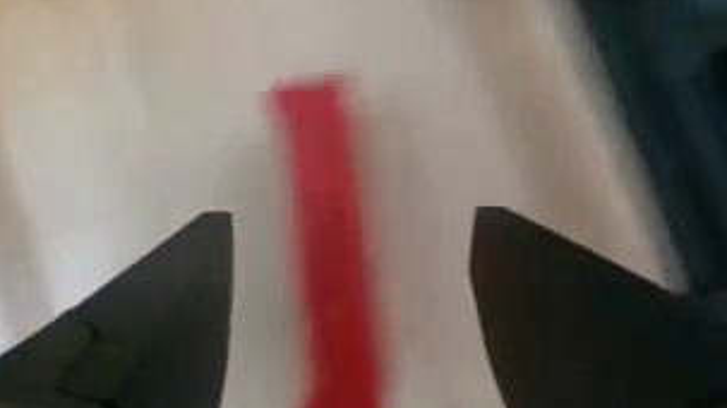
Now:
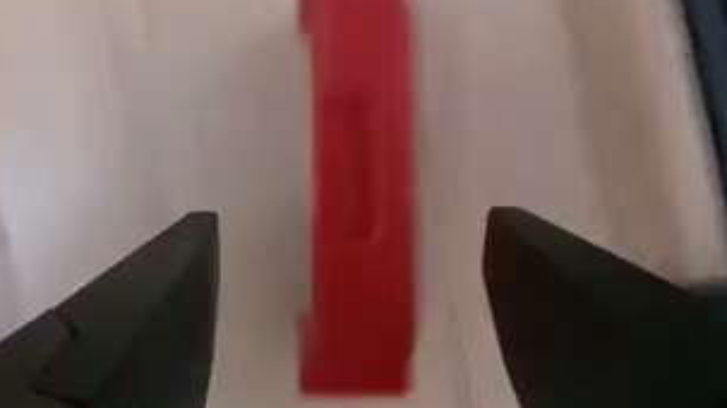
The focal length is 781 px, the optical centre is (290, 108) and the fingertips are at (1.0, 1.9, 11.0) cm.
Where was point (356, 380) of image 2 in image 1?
out of view
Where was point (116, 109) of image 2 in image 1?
[140, 218]
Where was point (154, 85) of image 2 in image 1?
[168, 191]
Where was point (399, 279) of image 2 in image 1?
[376, 333]
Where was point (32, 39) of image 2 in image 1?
[68, 172]
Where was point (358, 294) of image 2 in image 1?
[342, 347]
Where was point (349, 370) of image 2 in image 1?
out of view
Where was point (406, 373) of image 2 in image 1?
[389, 407]
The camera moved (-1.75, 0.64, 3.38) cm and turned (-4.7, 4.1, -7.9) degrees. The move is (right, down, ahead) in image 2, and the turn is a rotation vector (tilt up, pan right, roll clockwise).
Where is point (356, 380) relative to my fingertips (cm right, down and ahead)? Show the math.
Same point in image 1: out of view, so can't triangulate
Estimated depth ~ 11.2 cm
Right of the camera = (x - centre x) * depth / focal length = (356 - 290) * 11.2 / 781 = 0.9 cm
Down from the camera = (y - centre y) * depth / focal length = (380 - 108) * 11.2 / 781 = 3.9 cm
Offset = (right, down, depth) - fingertips = (0.9, 3.9, 11.2) - (1.0, 1.9, 11.0) = (-0.1, 2.0, 0.2) cm
Between the fingers? no
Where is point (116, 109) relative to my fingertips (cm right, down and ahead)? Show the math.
Same point in image 1: (140, 218)
Lens distortion: small
Without the rotation = (140, 218) rotated by (4.7, -4.1, 7.9) degrees = (73, 129)
Disparity in x = 73 - 116 = -43 px
Pixels from centre = 73 - 290 = -217 px
Depth = (focal length * move right - pixels from centre * move ahead) / disparity = (781 * (-1.75) - (-217) * 3.38) / (-43) = (-1366.75 - (-733.46)) / (-43) = -633.29 / (-43) = 14.7 cm
Right of the camera = (x - centre x) * depth / focal length = (116 - 290) * 14.7 / 781 = -3.3 cm
Down from the camera = (y - centre y) * depth / focal length = (109 - 108) * 14.7 / 781 = 0.0 cm
Offset = (right, down, depth) - fingertips = (-3.3, 0.0, 14.7) - (1.0, 1.9, 11.0) = (-4.3, -1.9, 3.7) cm
Between the fingers? no
